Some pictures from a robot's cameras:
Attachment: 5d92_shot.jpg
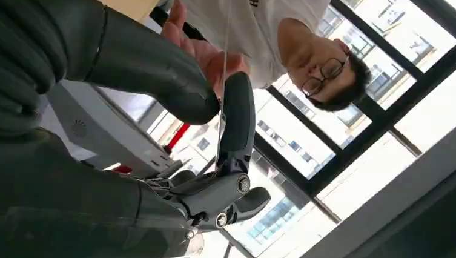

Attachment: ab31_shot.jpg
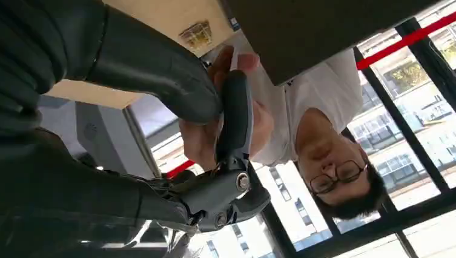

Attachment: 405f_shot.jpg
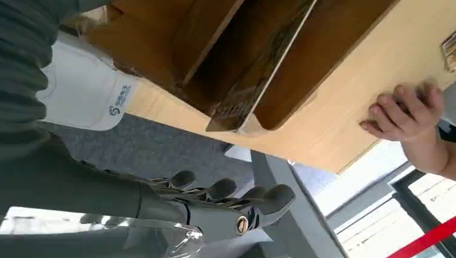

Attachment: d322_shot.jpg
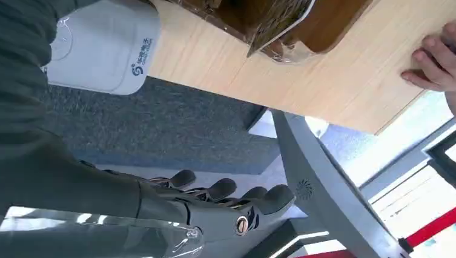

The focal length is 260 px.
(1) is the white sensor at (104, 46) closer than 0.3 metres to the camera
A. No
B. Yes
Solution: B
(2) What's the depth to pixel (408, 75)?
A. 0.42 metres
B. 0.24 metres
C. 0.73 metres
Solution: A
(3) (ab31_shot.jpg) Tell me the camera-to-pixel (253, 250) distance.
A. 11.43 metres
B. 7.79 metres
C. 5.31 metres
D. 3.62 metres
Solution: D
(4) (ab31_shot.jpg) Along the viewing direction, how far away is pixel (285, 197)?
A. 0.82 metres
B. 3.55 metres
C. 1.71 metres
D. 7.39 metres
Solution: B
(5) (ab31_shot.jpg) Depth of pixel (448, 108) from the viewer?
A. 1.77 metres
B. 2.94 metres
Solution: B
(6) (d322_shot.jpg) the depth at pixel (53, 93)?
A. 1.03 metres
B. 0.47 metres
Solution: A
